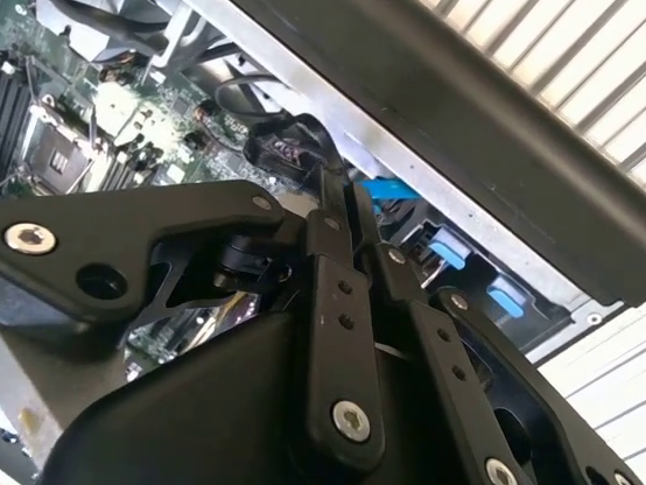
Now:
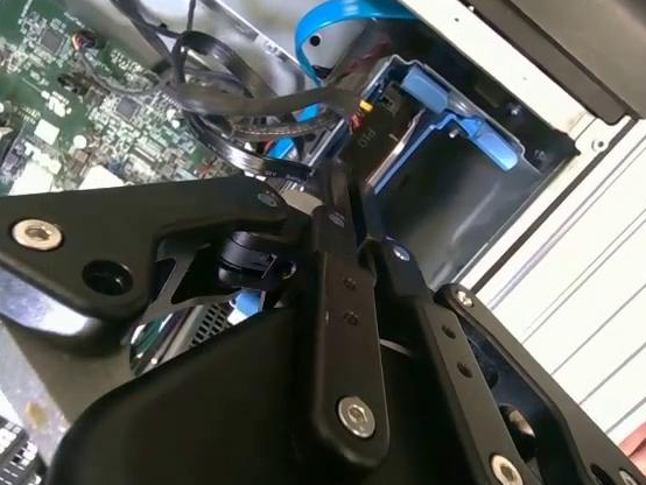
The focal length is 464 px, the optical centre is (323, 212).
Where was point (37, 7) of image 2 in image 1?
[171, 80]
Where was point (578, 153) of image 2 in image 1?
[573, 322]
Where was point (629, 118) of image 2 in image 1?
[621, 303]
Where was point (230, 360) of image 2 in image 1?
on the gripper
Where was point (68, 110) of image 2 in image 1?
[191, 158]
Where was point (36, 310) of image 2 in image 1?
moved
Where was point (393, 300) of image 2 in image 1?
on the gripper
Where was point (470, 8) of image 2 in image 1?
[483, 209]
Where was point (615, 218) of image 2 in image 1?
out of view
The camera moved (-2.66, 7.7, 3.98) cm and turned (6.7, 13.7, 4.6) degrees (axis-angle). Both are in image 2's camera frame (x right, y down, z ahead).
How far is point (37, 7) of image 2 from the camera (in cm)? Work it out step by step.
In image 1: (171, 80)
Lens distortion: small
With the camera's turn undone = (171, 80) rotated by (-6.7, -13.7, -4.6) degrees = (32, 143)
Disparity in y = 143 − 7 = 136 px
Pixels from centre = 143 − 212 = -69 px
Depth = (focal length × move down − pixels from centre × move ahead) ÷ disparity = (464 × 7.7 − (-69) × 3.98) ÷ 136 = (3572.8 − (-274.62)) ÷ 136 = 3847.42 ÷ 136 = 28.3 cm
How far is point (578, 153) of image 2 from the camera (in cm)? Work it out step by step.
In image 1: (573, 322)
Lens distortion: small
With the camera's turn undone = (573, 322) rotated by (-6.7, -13.7, -4.6) degrees = (459, 353)
Disparity in y = 353 − 153 = 200 px
Pixels from centre = 353 − 212 = 141 px
Depth = (focal length × move down − pixels from centre × move ahead) ÷ disparity = (464 × 7.7 − 141 × 3.98) ÷ 200 = (3572.8 − 561.18) ÷ 200 = 3011.62 ÷ 200 = 15.1 cm
